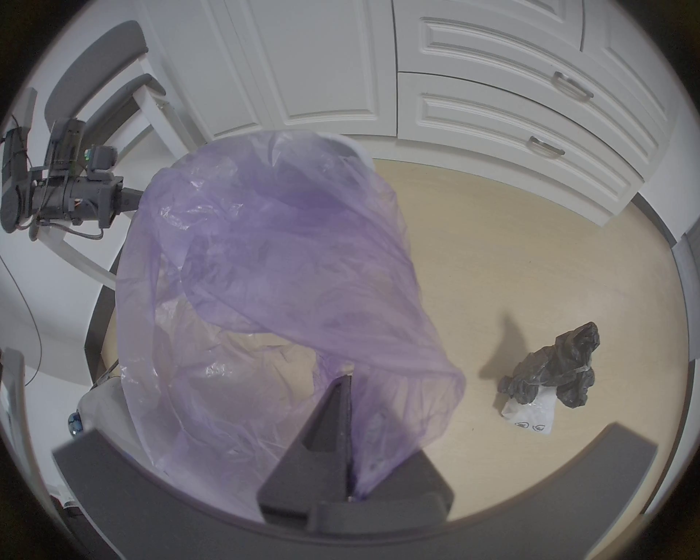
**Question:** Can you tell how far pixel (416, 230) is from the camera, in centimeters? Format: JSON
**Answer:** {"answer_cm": 39.7}

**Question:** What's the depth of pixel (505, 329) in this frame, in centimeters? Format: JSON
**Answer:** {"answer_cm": 28.2}

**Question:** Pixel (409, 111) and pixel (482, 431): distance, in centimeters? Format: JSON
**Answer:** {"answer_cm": 69.1}

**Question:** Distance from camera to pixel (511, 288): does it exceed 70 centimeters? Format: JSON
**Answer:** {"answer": false}

